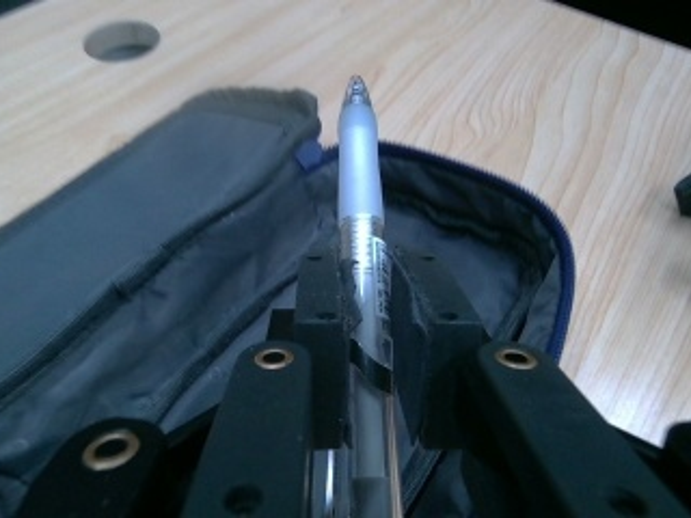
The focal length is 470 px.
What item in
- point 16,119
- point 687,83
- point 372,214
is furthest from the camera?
point 687,83

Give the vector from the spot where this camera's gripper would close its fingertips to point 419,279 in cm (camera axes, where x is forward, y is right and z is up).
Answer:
(-2.2, 1.1, 0.4)

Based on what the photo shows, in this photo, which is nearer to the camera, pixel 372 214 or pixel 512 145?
pixel 372 214

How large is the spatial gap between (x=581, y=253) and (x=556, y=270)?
83 millimetres

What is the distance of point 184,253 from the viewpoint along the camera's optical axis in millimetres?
172

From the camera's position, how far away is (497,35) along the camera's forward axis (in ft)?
1.118

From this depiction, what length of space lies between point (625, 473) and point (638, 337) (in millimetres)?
183

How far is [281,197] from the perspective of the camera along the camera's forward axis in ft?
0.654

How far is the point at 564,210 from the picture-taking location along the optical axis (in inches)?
9.76

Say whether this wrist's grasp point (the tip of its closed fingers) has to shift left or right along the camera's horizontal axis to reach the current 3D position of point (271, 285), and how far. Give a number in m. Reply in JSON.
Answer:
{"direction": "left", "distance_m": 0.035}

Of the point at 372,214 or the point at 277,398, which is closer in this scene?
the point at 277,398

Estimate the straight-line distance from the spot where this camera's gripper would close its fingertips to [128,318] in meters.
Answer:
0.092

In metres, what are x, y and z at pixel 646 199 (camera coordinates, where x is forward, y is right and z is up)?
(0.256, 0.159, 0.031)

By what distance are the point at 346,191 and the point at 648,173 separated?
0.698 feet

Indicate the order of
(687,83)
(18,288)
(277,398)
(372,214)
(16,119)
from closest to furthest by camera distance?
(277,398) < (372,214) < (18,288) < (16,119) < (687,83)

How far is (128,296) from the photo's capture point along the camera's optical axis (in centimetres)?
15.8

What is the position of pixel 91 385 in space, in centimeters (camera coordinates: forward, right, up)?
(15.1, -8.5, -4.2)

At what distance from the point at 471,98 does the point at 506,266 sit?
5.64 inches

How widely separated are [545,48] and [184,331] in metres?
0.311

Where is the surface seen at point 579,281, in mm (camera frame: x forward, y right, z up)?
(222, 108, -11)

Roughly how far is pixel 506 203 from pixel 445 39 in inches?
7.90

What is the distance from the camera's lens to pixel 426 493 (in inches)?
6.10

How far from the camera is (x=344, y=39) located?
0.326 meters

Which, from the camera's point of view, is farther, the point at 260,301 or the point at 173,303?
the point at 260,301

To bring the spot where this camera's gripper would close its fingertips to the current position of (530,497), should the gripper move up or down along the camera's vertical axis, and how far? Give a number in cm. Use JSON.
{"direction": "down", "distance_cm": 2.0}

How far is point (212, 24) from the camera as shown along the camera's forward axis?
0.326 metres

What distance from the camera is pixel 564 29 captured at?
0.351 meters
